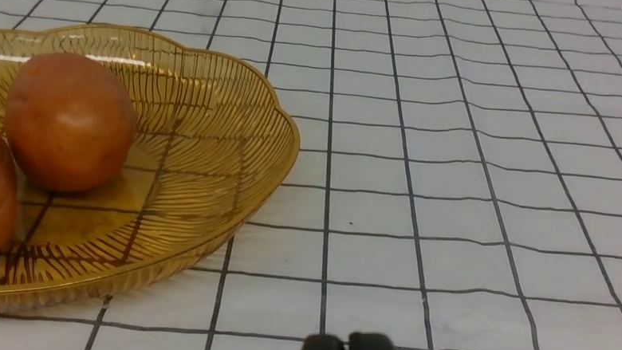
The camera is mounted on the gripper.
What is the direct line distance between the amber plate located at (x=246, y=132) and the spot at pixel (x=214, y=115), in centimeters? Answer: 3.3
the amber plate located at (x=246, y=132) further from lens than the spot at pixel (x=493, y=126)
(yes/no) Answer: No.
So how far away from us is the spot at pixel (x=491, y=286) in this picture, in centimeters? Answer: 35.3
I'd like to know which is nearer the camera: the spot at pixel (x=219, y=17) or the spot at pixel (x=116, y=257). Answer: spot at pixel (x=116, y=257)
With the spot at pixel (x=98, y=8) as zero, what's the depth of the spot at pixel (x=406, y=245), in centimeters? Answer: -23.1
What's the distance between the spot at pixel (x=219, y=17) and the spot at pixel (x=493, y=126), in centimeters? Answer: 25.3
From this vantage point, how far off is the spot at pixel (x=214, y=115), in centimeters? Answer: 45.0
